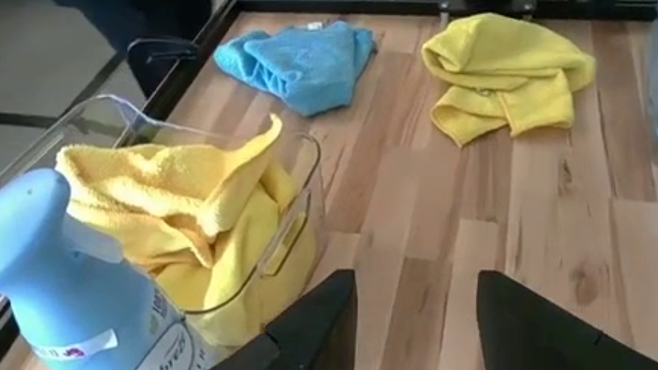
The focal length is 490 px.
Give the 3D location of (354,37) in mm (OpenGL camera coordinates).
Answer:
(34, 189, -640)

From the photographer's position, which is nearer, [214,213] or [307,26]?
[214,213]

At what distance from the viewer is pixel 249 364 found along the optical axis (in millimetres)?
65

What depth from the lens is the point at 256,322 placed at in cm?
38.3

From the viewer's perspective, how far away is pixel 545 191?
0.451 meters

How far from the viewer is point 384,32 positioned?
67.8 cm

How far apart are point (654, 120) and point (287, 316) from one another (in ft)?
1.720

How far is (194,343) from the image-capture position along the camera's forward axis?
288mm

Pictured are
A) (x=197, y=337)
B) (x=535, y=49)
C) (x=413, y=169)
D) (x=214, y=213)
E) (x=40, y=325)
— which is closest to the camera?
(x=40, y=325)

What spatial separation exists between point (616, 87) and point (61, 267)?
1.835ft

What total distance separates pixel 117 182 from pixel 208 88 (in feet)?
0.991

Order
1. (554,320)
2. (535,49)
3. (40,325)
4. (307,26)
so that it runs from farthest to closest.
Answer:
(307,26) → (535,49) → (40,325) → (554,320)

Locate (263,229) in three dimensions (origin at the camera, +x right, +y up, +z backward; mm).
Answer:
(-50, -35, -389)

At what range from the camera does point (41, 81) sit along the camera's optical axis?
8.242 ft

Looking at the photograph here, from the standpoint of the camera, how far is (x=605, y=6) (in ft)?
2.005

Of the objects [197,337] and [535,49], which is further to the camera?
[535,49]

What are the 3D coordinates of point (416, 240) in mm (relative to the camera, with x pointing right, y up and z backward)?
(80, -51, -441)

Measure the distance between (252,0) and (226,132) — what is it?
0.901 ft

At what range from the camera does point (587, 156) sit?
1.543 feet

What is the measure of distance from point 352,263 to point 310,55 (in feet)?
0.929

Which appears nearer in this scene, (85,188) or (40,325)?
(40,325)

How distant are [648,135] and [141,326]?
1.615 feet

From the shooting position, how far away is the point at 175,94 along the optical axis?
0.643m
